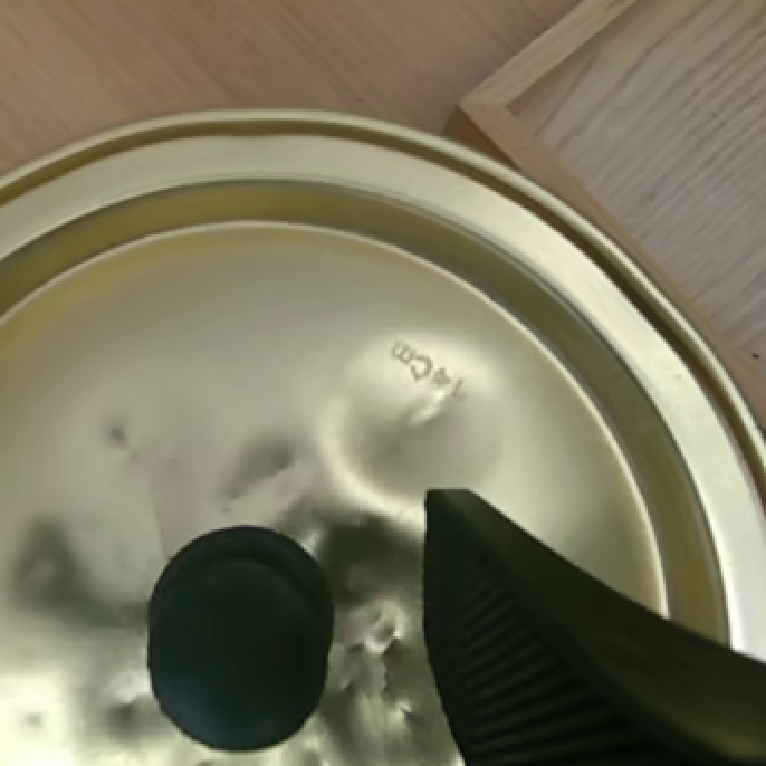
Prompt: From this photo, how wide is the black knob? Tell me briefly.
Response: Best guess: 1 inch.

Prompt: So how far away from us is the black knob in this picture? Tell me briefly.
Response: Around 4 inches.

